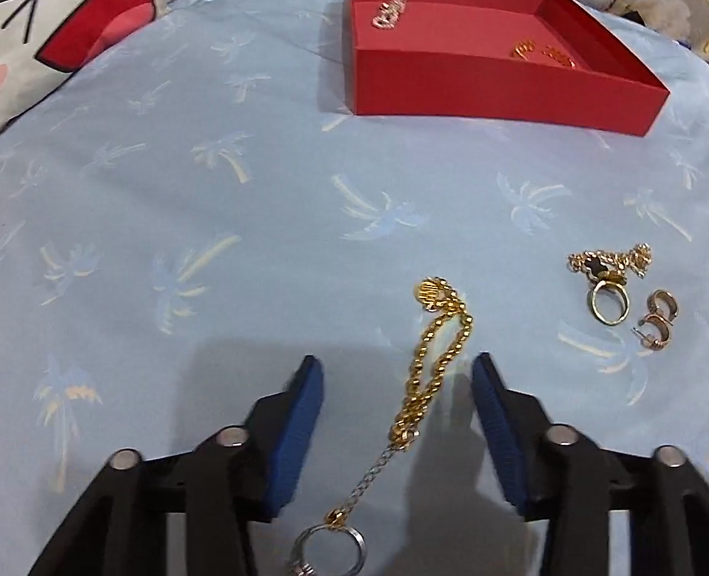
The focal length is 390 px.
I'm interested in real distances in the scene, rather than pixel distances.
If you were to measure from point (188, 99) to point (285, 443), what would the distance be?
26.5 centimetres

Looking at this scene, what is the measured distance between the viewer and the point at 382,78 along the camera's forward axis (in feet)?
0.66

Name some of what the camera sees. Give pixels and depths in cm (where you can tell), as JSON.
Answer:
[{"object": "red tray", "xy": [493, 87], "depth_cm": 20.4}, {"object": "gold ring", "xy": [608, 302]}, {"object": "gold bracelet", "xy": [544, 51]}, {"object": "cat-face pillow", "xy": [20, 19]}, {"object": "gold chain", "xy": [436, 356]}, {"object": "silver ring", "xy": [328, 549]}]

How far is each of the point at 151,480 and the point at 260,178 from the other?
6.09 inches

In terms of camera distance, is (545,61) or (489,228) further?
(545,61)

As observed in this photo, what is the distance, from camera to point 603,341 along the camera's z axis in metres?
0.13

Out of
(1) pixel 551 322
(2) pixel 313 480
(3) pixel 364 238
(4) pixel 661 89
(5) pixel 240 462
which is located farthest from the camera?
(4) pixel 661 89

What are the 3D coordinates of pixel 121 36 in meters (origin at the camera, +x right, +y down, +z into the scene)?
(-0.295, -0.292, 0.327)

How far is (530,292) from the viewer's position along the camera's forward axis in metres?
0.15

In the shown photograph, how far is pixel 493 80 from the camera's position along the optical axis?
0.655ft

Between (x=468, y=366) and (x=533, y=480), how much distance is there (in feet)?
0.22

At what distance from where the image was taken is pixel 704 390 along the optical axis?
11.4 centimetres

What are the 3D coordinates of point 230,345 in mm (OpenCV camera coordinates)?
(-46, 22, 137)

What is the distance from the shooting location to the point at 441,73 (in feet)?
0.65

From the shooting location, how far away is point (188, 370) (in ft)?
0.43

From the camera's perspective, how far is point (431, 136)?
21.2cm

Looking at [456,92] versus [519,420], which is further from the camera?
[456,92]

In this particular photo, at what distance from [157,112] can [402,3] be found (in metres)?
0.26
